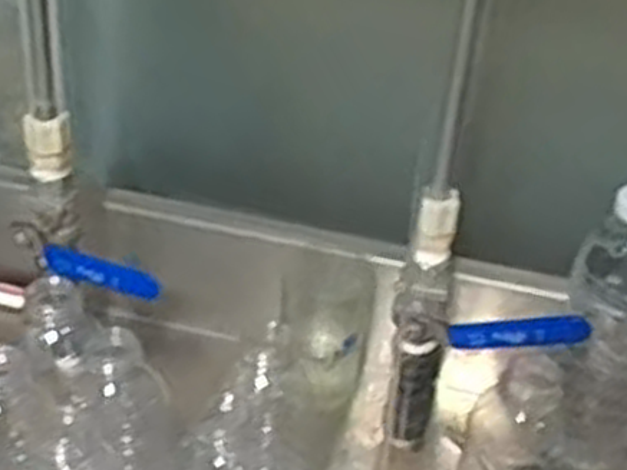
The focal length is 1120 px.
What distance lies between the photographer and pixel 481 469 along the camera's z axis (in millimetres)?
721

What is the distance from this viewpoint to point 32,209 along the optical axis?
0.72 m

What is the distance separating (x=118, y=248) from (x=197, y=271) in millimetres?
61

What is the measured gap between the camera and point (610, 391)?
758 millimetres

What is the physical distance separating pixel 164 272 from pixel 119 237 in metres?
0.05

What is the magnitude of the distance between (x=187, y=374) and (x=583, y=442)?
314 millimetres

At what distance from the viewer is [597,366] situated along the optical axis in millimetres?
716

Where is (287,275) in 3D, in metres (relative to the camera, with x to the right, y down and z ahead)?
(-0.018, 0.029, 0.794)

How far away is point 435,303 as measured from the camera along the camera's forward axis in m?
0.68

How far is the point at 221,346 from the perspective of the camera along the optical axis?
0.87 m

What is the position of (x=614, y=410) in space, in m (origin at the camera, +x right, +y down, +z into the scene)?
(0.207, 0.121, 0.762)

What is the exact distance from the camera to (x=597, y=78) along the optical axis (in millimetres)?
956

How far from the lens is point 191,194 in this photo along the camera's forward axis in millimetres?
914

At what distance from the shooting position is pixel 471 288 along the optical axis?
0.77 meters

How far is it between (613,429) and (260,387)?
0.946 ft

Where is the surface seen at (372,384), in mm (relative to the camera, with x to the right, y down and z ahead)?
(42, 108, 797)
